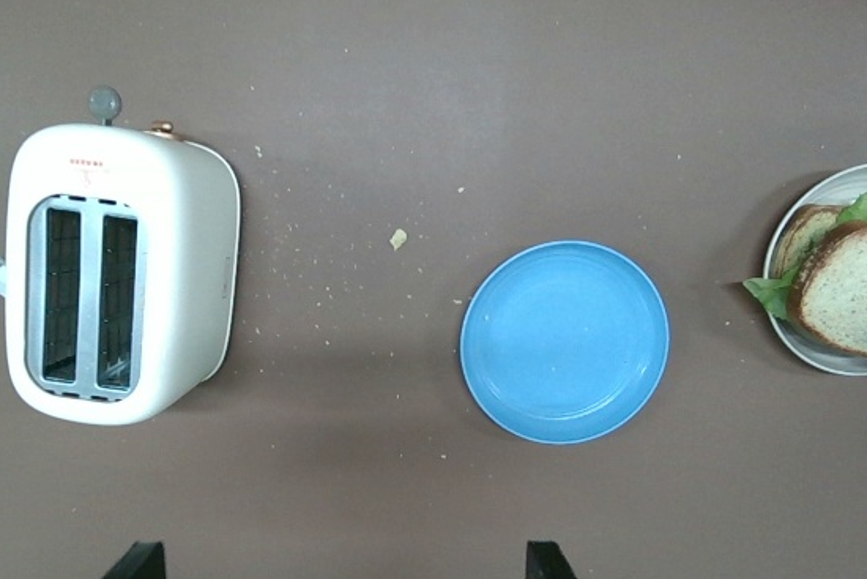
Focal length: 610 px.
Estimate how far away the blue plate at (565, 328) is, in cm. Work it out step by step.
Real span: about 19.8 cm
Opposite edges: (461, 342), (667, 342)
Apparent span = 667 - 461 = 206 px
Distance from the camera = focal length * real span / apparent span = 610 * 19.8 / 206 = 58.6 cm
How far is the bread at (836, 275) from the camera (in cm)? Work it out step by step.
Real span: about 10.7 cm
Opposite edges: (836, 227), (836, 347)
Apparent span = 347 - 227 = 120 px
Distance from the camera = focal length * real span / apparent span = 610 * 10.7 / 120 = 54.4 cm
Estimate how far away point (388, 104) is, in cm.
56.9
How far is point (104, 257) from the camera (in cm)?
44.9
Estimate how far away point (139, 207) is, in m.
0.432
